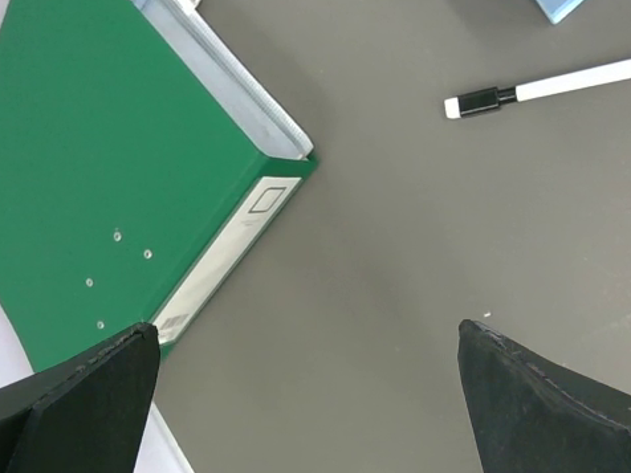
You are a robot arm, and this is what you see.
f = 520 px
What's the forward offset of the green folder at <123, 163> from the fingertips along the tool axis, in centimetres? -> 21.4
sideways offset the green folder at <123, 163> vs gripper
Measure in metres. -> 0.132 left
